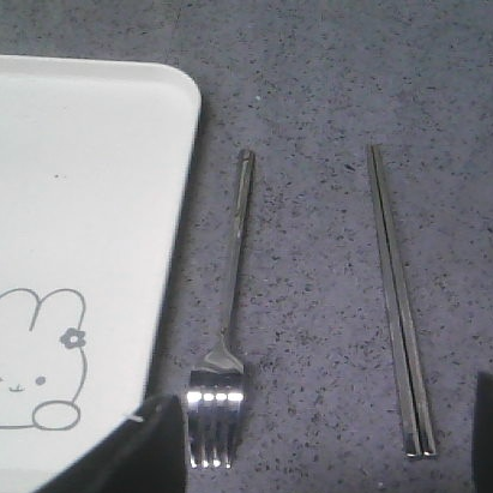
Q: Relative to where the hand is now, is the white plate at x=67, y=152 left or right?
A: left
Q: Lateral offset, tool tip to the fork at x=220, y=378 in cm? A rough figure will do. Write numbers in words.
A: left five centimetres
